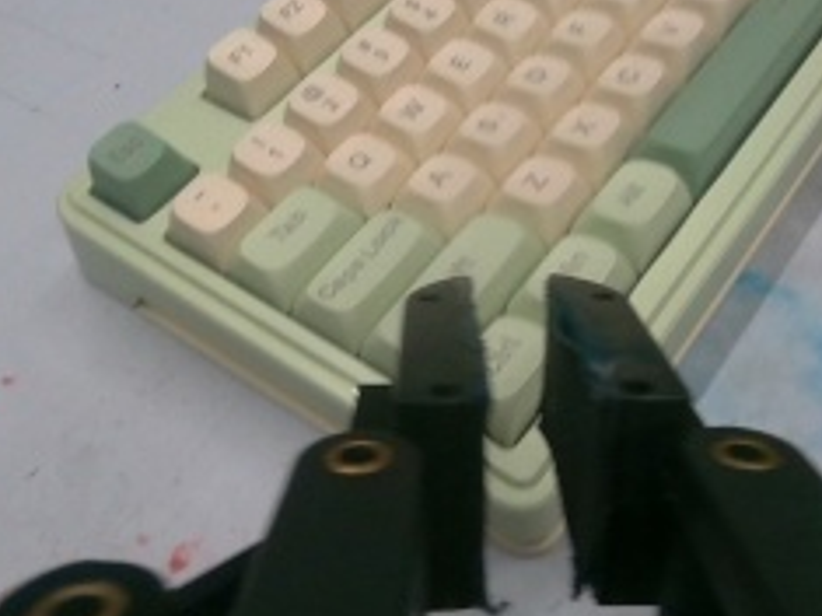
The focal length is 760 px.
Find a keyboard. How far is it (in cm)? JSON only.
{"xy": [498, 127], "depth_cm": 16.9}
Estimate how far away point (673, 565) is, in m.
0.09
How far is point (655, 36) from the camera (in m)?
0.18
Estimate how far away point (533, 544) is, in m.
0.14
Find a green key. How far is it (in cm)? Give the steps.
Location: (141, 173)
Endpoints: (103, 201), (162, 141)
Size in pixels = √((162 - 103)² + (201 - 141)²) = 84 px
Physical size ≈ 1.9 cm
Distance from the camera = focal length · physical size / size in pixels = 760 · 1.9 / 84 = 17.2 cm
